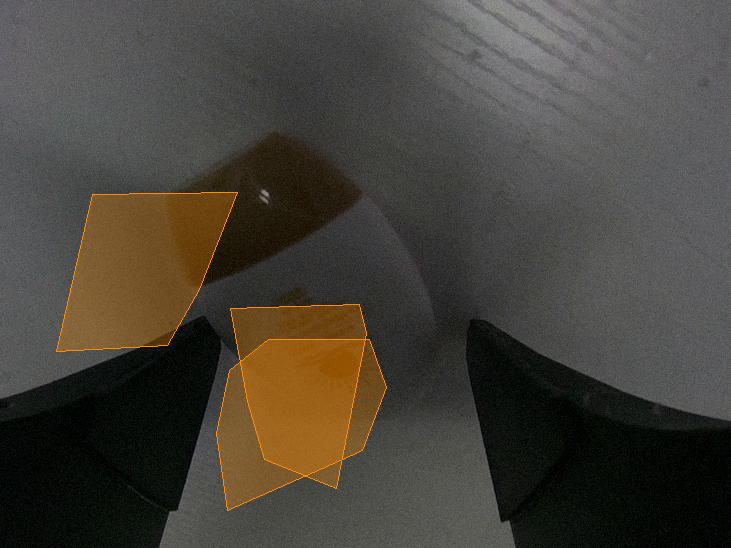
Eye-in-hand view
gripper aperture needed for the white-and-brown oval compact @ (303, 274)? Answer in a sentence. The width of the white-and-brown oval compact @ (303, 274) is 61 mm.
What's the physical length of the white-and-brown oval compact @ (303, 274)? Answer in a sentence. At full length, the white-and-brown oval compact @ (303, 274) measures close to 96 mm.
